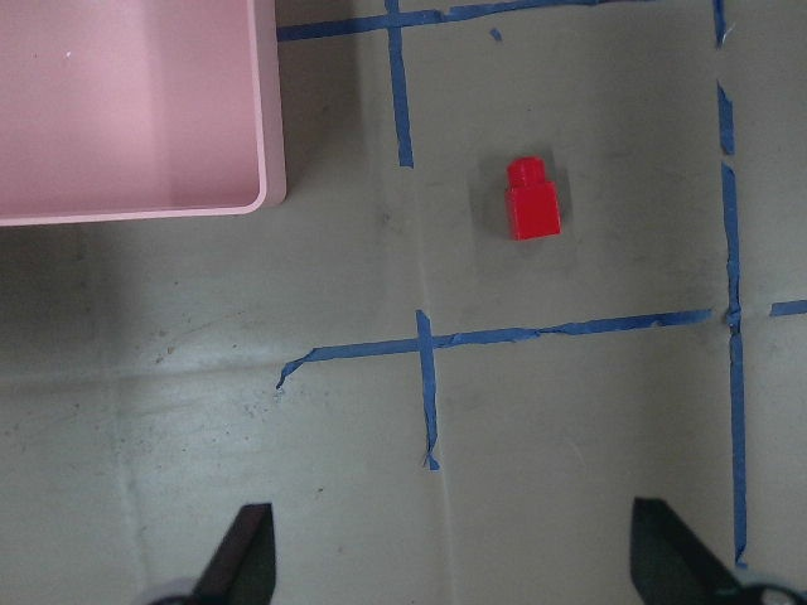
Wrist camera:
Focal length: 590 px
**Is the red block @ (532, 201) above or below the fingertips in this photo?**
Above.

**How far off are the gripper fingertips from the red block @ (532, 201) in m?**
Around 0.289 m.

